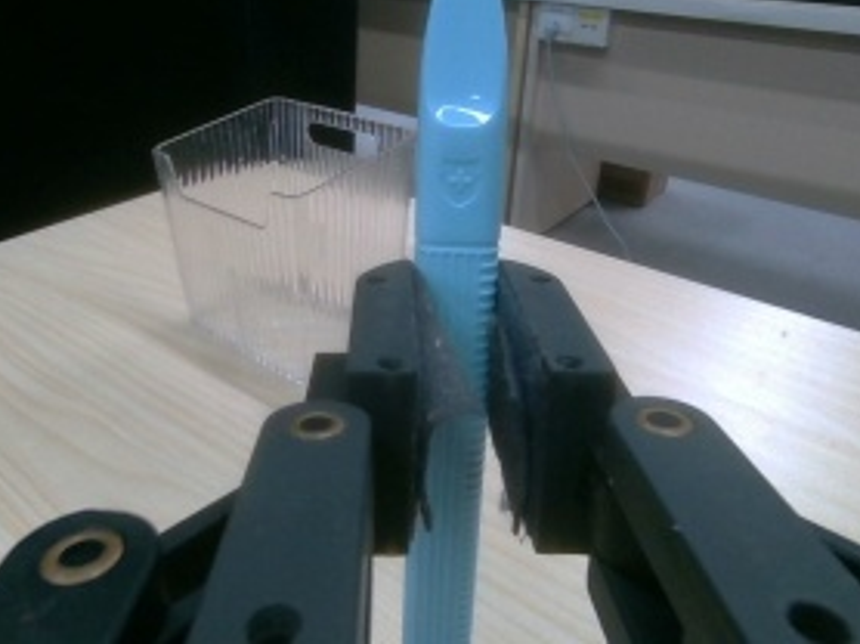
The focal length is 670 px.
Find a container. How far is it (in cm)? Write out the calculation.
Location: (239, 174)
Edge pixels: (271, 368), (287, 99)
Size in pixels = √((287 - 271)² + (368 - 99)²) = 269 px
Real size ≈ 15.9 cm
Depth = focal length · real size / size in pixels = 670 · 15.9 / 269 = 39.6 cm
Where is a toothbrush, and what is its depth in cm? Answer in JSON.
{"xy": [462, 60], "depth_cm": 7.9}
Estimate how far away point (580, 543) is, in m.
0.078
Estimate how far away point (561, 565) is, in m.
0.253
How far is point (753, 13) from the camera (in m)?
1.287
